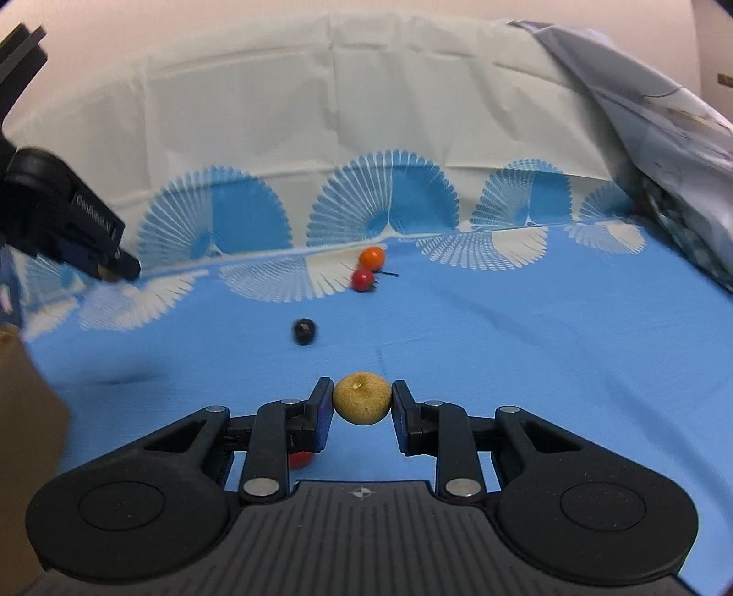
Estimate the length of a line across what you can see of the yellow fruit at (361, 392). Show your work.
Physical size ≈ 2.1 cm
Edge pixels: (361, 372), (361, 425)
Apparent size = 425 - 372 = 53 px
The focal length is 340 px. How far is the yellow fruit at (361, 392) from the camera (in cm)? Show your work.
Distance = focal length × physical size / apparent size = 340 × 2.1 / 53 = 13.5 cm
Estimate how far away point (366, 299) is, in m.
0.439
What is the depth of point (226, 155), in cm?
48.2
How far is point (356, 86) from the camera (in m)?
0.482
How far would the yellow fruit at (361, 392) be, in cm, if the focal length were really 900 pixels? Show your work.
Distance = focal length × physical size / apparent size = 900 × 2.1 / 53 = 35.7 cm
